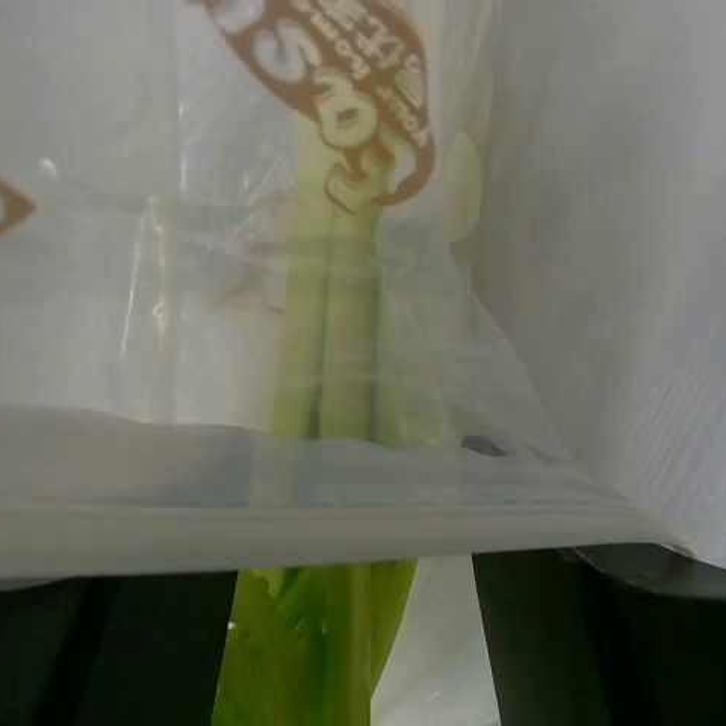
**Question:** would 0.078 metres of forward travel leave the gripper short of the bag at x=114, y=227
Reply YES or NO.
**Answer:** YES

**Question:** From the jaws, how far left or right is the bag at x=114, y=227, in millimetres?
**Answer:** left by 96 millimetres

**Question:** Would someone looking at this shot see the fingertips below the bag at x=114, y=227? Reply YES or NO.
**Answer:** YES

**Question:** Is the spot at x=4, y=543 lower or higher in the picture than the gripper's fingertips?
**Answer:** lower

